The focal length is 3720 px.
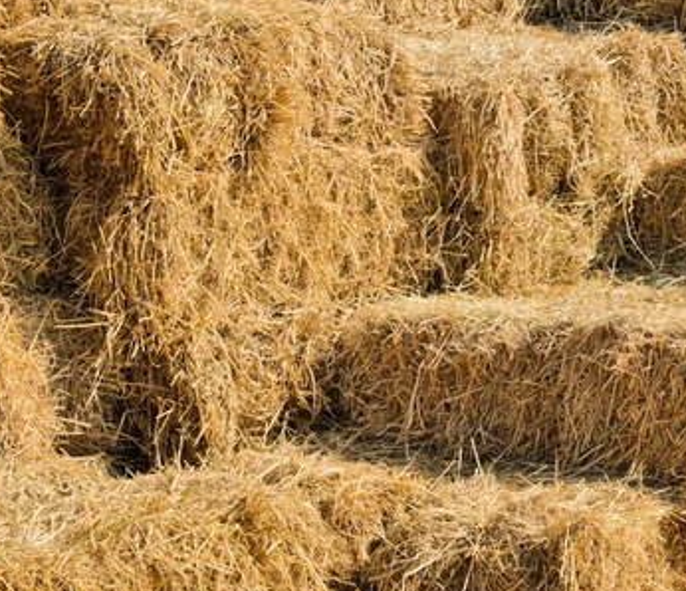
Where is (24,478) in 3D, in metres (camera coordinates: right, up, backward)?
(-0.92, -0.53, -10.78)

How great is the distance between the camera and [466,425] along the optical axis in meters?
11.9

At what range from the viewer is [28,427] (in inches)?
441

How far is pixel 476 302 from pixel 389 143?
78 centimetres

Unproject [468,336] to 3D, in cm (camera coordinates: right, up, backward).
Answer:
(40, -13, -1189)

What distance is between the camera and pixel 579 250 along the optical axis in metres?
14.0

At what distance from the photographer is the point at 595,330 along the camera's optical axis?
11.6 m

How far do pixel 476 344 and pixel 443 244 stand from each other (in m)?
1.63

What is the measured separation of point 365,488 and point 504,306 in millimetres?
1658

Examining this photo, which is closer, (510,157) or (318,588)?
(318,588)

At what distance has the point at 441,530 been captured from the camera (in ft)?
35.1

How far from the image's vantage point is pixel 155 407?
39.1 feet

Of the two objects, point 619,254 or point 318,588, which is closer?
point 318,588

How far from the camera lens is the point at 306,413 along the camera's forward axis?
12.5m

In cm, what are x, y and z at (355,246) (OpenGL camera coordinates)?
(4, 17, -1293)

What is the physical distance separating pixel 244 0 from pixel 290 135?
681 mm

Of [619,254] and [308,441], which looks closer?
[308,441]

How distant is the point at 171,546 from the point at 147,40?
2.19m

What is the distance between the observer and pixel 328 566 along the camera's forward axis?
35.2 feet

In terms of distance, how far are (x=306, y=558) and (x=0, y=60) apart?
86.3 inches

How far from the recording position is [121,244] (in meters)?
11.6
